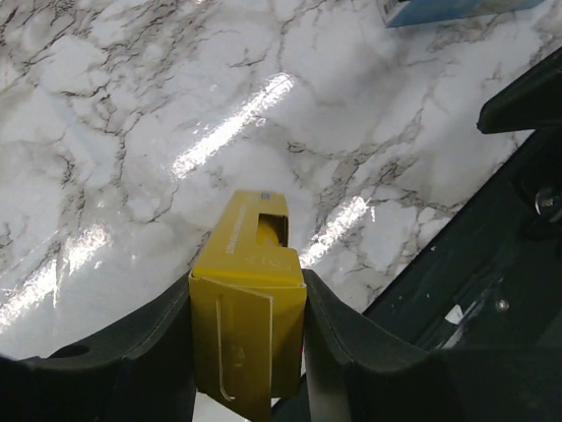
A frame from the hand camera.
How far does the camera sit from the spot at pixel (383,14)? Its depth is about 323 mm.
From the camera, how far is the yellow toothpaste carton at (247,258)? Its depth is about 123 mm.
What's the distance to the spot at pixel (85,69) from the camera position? It's 259 mm away.
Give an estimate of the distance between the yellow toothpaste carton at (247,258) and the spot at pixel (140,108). About 184 mm apart.
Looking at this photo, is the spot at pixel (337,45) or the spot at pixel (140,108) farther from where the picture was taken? The spot at pixel (337,45).
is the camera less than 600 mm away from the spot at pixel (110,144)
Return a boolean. true
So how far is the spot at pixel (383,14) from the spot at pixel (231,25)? Just about 124 mm.
